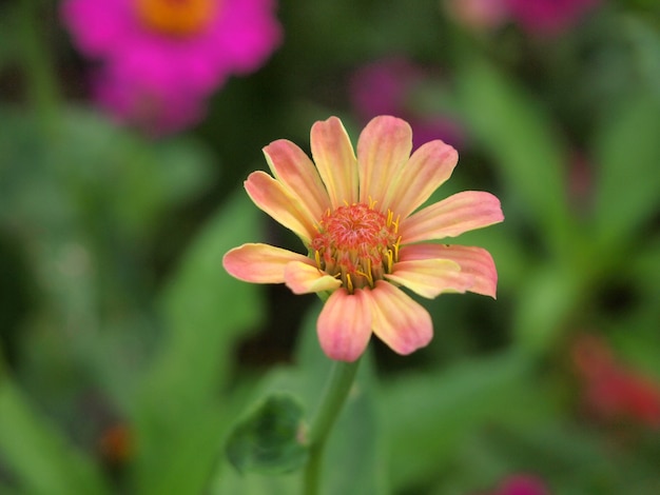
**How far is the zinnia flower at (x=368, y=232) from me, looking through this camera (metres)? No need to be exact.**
0.25

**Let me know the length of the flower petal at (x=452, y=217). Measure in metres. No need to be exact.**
0.02

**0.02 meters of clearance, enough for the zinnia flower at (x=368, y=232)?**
no

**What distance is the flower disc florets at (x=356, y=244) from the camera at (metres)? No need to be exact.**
0.24

